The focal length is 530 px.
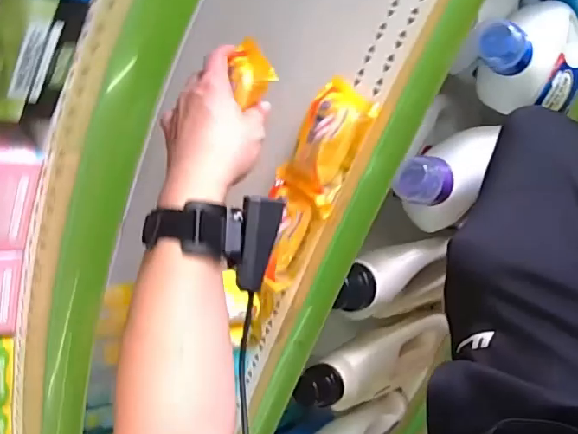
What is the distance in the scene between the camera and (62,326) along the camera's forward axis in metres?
0.319

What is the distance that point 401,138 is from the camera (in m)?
0.477

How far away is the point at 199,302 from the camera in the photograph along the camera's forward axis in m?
0.349

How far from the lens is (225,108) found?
15.24 inches

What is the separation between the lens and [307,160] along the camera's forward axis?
49.8 centimetres

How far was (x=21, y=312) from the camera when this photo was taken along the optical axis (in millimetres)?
366

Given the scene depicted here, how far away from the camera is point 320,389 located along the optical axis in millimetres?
673

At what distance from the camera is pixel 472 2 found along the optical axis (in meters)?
0.432

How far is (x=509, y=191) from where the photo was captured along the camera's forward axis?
0.448m

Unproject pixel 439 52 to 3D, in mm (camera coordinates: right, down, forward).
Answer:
(130, -150, 451)
